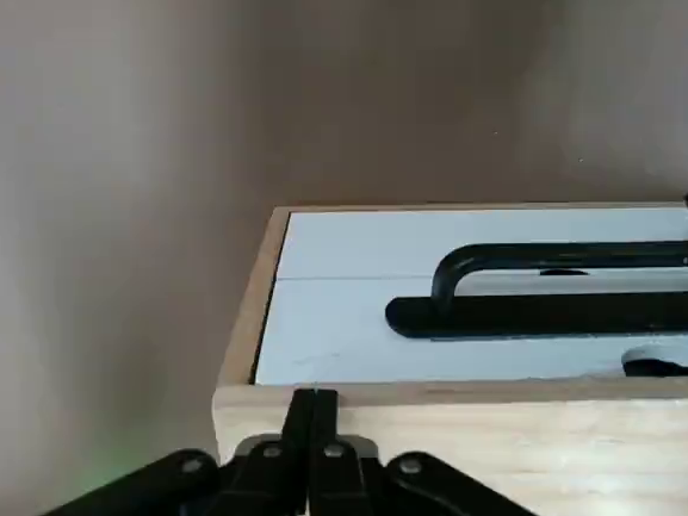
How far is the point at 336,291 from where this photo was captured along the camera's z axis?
229mm

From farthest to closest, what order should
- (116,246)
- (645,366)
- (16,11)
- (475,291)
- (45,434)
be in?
(45,434), (116,246), (16,11), (475,291), (645,366)

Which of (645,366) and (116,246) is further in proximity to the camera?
(116,246)

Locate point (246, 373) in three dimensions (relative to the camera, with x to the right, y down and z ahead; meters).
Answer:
(-0.037, 0.044, 0.175)

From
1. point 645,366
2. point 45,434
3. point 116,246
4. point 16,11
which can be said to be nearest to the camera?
point 645,366

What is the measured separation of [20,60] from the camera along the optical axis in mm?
297

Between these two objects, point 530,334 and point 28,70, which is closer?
point 530,334

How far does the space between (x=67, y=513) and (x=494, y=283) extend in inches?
7.26

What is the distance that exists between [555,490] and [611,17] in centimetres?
28.1

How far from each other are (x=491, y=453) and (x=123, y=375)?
0.350m

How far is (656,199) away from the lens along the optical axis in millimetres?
342

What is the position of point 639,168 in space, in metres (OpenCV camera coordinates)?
(0.213, -0.065, 0.332)

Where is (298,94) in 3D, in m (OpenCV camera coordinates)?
(-0.030, -0.109, 0.309)

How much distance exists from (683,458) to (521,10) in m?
0.259

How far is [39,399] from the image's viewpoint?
42.1 cm

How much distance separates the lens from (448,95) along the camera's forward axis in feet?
1.017

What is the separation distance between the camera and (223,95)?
0.309m

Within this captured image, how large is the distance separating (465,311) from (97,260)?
0.294 m

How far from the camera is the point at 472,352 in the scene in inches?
7.33

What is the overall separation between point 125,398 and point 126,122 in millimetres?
252

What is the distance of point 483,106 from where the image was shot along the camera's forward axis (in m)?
0.313

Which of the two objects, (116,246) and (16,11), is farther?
(116,246)

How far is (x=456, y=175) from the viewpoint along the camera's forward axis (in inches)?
13.14
